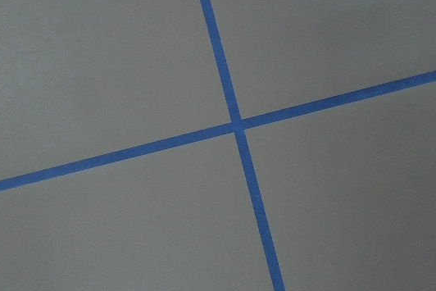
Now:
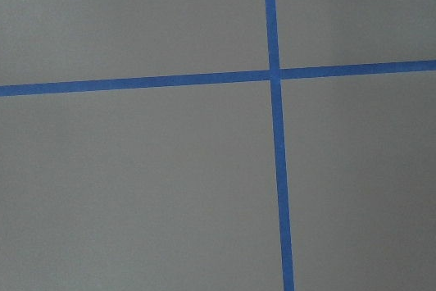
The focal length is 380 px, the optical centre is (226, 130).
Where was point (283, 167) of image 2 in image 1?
[264, 217]
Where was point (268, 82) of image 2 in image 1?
[232, 134]
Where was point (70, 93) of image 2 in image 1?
[43, 181]
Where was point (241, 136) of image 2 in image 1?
[216, 193]
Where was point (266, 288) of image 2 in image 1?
out of view
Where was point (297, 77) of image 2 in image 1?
[260, 124]
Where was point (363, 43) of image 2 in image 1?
[319, 78]
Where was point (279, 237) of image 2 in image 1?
[274, 290]
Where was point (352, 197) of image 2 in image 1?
[340, 235]
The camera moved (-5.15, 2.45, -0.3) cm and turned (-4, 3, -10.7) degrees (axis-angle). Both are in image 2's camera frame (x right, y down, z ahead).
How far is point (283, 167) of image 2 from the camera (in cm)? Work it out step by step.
Same point in image 1: (264, 217)
Lens distortion: small
Corrected for the turn = (264, 217) rotated by (4, -3, 10.7) degrees = (230, 193)
Shift in x = 230 − 283 = -53 px
Pixels from centre = 230 − 226 = 4 px
Depth = (focal length × move right − pixels from centre × move ahead) / shift = (380 × (-5.15) − 4 × (-0.3)) / (-53) = (-1957 − (-1.2)) / (-53) = -1955.8 / (-53) = 36.9 cm
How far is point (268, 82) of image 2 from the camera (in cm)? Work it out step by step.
Same point in image 1: (232, 134)
Lens distortion: small
Corrected for the turn = (232, 134) rotated by (4, -3, 10.7) degrees = (214, 107)
Shift in x = 214 − 268 = -54 px
Pixels from centre = 214 − 226 = -12 px
Depth = (focal length × move right − pixels from centre × move ahead) / shift = (380 × (-5.15) − (-12) × (-0.3)) / (-54) = (-1957 − 3.6) / (-54) = -1960.6 / (-54) = 36.3 cm
